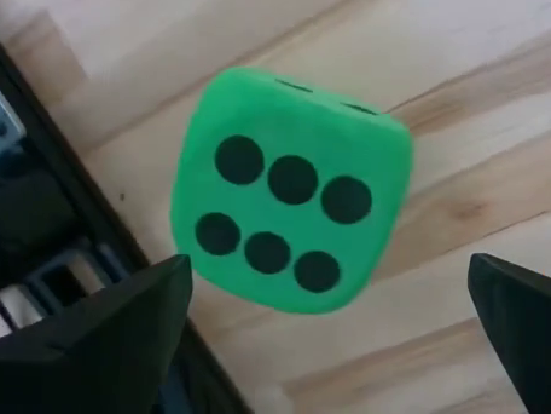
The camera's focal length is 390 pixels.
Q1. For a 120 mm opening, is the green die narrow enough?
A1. Yes

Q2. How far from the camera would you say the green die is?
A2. 129 mm

